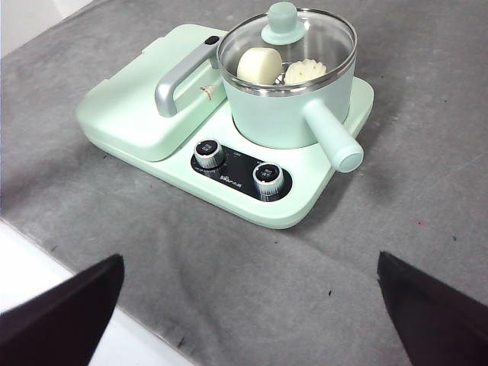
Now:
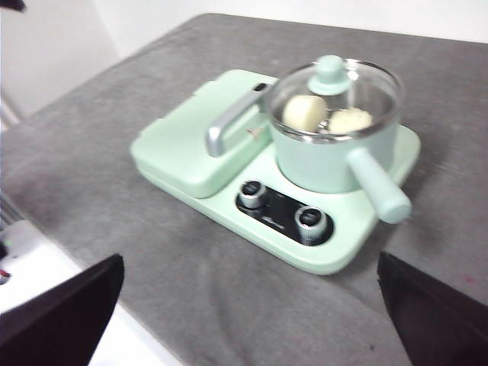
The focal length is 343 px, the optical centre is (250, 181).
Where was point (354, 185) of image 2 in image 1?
[310, 138]
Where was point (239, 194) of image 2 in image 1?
[194, 155]
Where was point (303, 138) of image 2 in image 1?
[257, 91]
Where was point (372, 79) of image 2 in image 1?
[326, 28]
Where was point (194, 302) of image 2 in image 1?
[153, 266]
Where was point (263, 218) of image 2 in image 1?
[221, 178]
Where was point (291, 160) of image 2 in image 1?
[246, 116]
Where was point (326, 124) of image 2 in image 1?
[282, 78]
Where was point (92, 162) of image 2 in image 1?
[35, 130]
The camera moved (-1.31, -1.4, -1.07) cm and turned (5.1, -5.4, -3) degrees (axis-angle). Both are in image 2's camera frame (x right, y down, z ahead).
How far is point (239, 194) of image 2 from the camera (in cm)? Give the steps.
Match in image 1: (194, 155)
Lens distortion: small
Corrected for the turn = (194, 155) rotated by (-5.1, 5.4, 3) degrees = (228, 184)
Disparity in x = 228 - 239 = -11 px
Pixels from centre = 228 - 250 = -22 px
Depth = (focal length × move right - pixels from centre × move ahead) / disparity = (343 × (-1.31) - (-22) × (-1.07)) / (-11) = (-449.33 - 23.54) / (-11) = -472.87 / (-11) = 43.0 cm
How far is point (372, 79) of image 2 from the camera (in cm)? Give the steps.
Match in image 1: (326, 28)
Lens distortion: small
Corrected for the turn = (326, 28) rotated by (-5.1, 5.4, 3) degrees = (365, 65)
Disparity in y = 65 - 79 = -14 px
Pixels from centre = 65 - 181 = -116 px
Depth = (focal length × move down - pixels from centre × move ahead) / disparity = (343 × (-1.4) - (-116) × (-1.07)) / (-14) = (-480.2 - 124.12) / (-14) = -604.32 / (-14) = 43.2 cm
